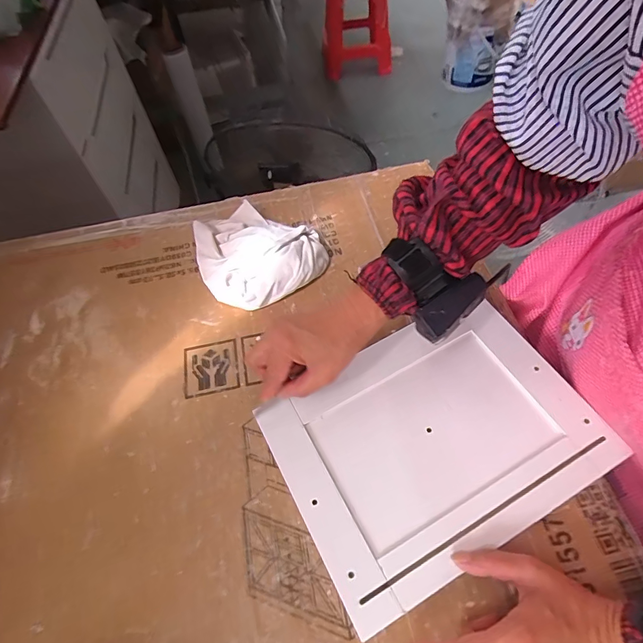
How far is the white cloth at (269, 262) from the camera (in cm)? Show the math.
Opposite edges: (202, 280), (316, 230)
Actual size ≈ 16.4 cm
Size in pixels = √((316 - 202)² + (280 - 230)²) = 124 px
Focal length ≈ 410 px
Depth = focal length · actual size / size in pixels = 410 · 16.4 / 124 = 54.2 cm
